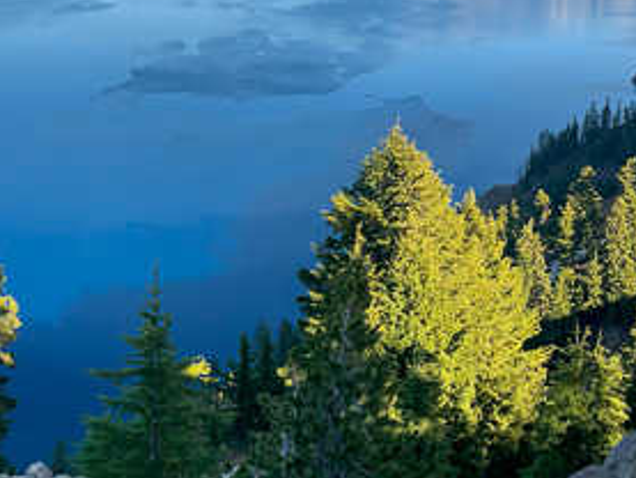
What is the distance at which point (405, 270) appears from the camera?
29042mm

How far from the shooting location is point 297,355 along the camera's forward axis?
21083 mm

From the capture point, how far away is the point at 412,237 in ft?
95.2

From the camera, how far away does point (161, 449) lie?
18.7 meters

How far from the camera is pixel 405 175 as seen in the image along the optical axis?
33.0m

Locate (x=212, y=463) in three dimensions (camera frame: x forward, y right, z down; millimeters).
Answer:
(17221, -1276, 2271)

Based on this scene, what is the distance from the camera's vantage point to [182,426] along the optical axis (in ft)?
58.9

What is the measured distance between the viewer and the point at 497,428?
33502mm

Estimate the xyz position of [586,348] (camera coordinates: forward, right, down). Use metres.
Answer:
(46.97, 6.62, 2.85)

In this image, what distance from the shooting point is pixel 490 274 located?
103 ft

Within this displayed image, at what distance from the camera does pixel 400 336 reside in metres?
28.5
